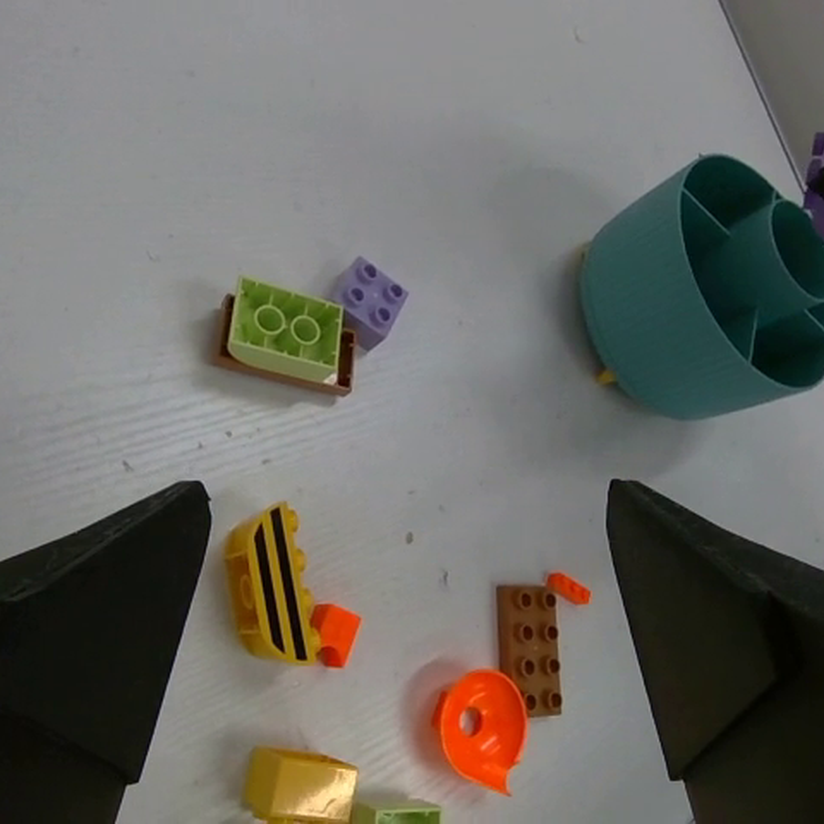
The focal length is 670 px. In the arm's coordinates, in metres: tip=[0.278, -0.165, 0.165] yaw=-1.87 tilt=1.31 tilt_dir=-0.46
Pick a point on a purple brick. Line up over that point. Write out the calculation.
Purple brick: at (373, 299)
Spot straight below the gripper: (234, 574)
Offset right in the picture ≈ 0.053 m
Offset up in the picture ≈ 0.136 m
Picture right, in the arm's axes = (cos(yaw), sin(yaw)) = (cos(-1.87), sin(-1.87)) = (-0.295, -0.956)
Picture up, in the arm's axes = (-sin(yaw), cos(yaw)) = (0.956, -0.295)
Move = offset right · picture right + offset up · picture up = 0.053 · (-0.295, -0.956) + 0.136 · (0.956, -0.295) = (0.114, -0.091) m
Goal = tip + move = (0.278, -0.165) + (0.114, -0.091) = (0.392, -0.256) m
Length of the move = √(0.114² + (-0.091)²) = 0.146 m
Lined up before moving (within 0.02 m)? 0.146 ≥ 0.02, so no
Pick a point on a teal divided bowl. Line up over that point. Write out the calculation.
Teal divided bowl: at (745, 330)
Spot straight below the gripper: (234, 574)
Offset right in the picture ≈ 0.251 m
Offset up in the picture ≈ 0.143 m
Picture right, in the arm's axes = (cos(yaw), sin(yaw)) = (cos(-1.87), sin(-1.87)) = (-0.295, -0.956)
Picture up, in the arm's axes = (-sin(yaw), cos(yaw)) = (0.956, -0.295)
Move = offset right · picture right + offset up · picture up = 0.251 · (-0.295, -0.956) + 0.143 · (0.956, -0.295) = (0.063, -0.282) m
Goal = tip + move = (0.278, -0.165) + (0.063, -0.282) = (0.341, -0.447) m
Length of the move = √(0.063² + (-0.282)²) = 0.289 m
Lined up before moving (within 0.02 m)? 0.289 ≥ 0.02, so no
